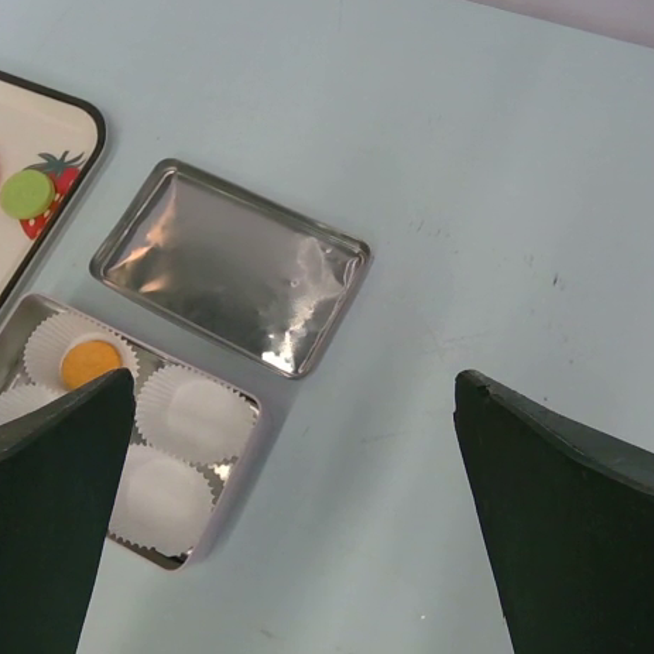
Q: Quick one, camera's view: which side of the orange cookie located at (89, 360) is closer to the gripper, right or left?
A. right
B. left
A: A
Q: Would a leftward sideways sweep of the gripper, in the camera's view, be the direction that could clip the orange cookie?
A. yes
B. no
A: A
